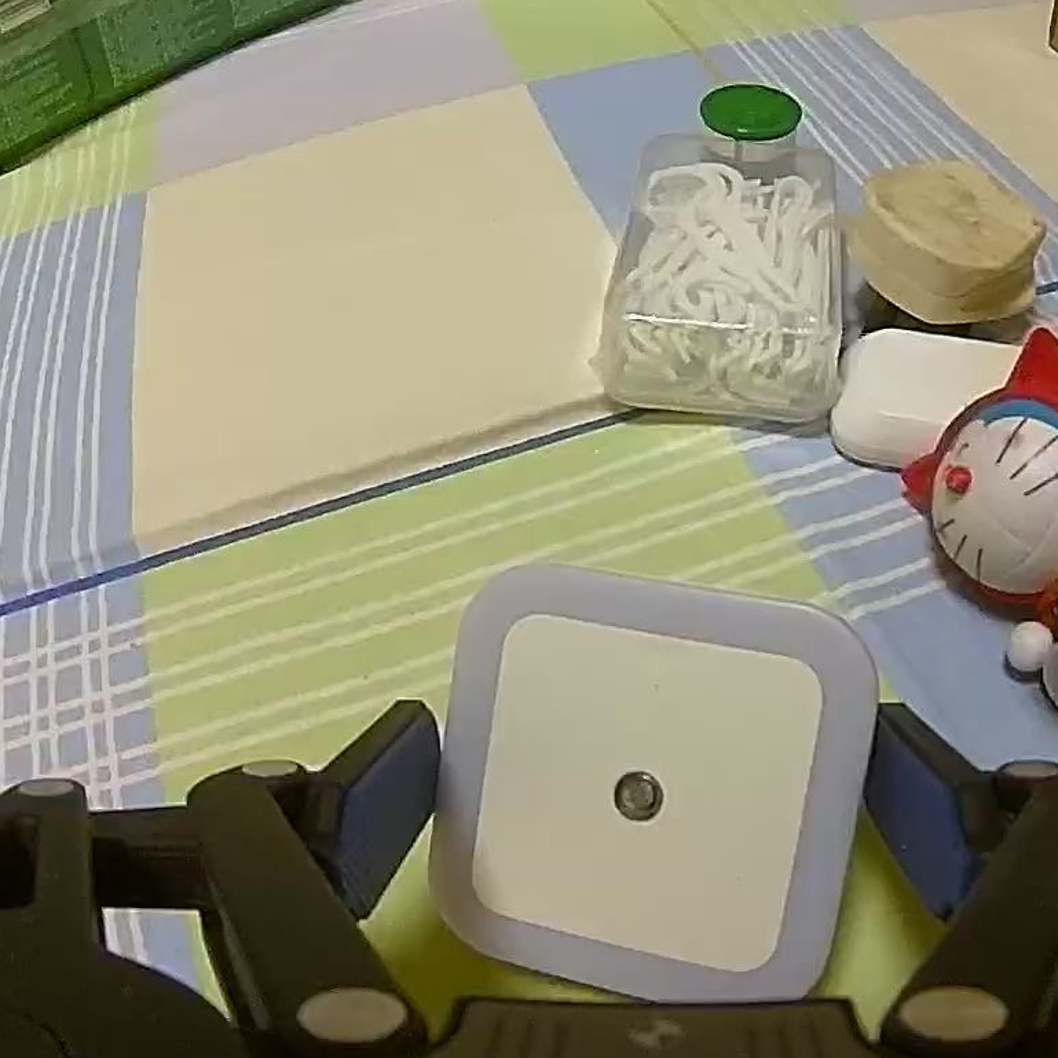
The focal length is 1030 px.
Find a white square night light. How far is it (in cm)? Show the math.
Location: (655, 768)
Edges: (442, 754), (854, 823)
Span in pixels = sqrt((854 - 442)^2 + (823 - 754)^2) = 418 px
Actual span ≈ 5.7 cm
Distance from the camera = focal length * actual span / span in pixels = 1030 * 5.7 / 418 = 14.0 cm
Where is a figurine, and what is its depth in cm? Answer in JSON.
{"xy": [1027, 493], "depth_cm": 18.8}
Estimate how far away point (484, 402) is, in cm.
25.9
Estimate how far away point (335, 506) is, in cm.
23.6
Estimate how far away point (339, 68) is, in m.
0.38
